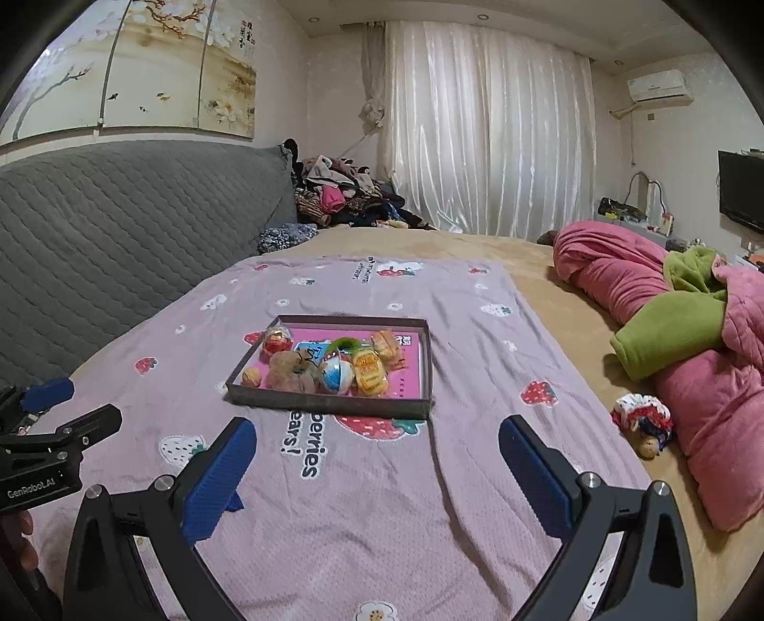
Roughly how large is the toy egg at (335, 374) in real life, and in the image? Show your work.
Actual size ≈ 5.2 cm
Opposite edges: (330, 393), (340, 357)
Apparent size = √((340 - 330)² + (393 - 357)²) = 37 px
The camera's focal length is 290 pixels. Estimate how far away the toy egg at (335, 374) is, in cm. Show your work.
Depth = focal length × actual size / apparent size = 290 × 5.2 / 37 = 40.8 cm
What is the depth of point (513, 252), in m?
1.235
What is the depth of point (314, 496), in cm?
26.5
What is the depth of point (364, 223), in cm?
190.6
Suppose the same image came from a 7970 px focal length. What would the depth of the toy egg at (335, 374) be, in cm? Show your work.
Depth = focal length × actual size / apparent size = 7970 × 5.2 / 37 = 1120.1 cm
